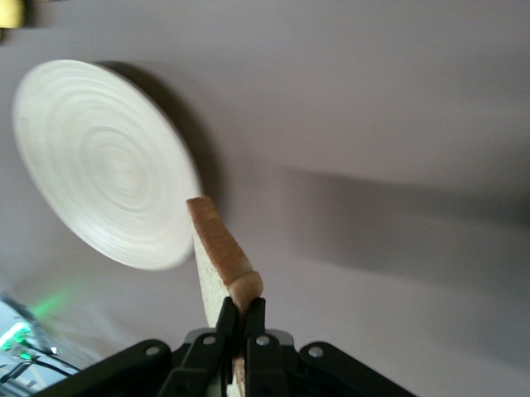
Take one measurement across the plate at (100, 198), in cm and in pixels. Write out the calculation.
Real span ≈ 29.5 cm
Opposite edges: (34, 67), (185, 259)
Span in pixels = sqrt((185 - 34)^2 + (259 - 67)^2) = 244 px
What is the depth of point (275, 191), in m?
0.378
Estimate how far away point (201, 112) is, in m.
0.365
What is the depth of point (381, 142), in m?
0.305
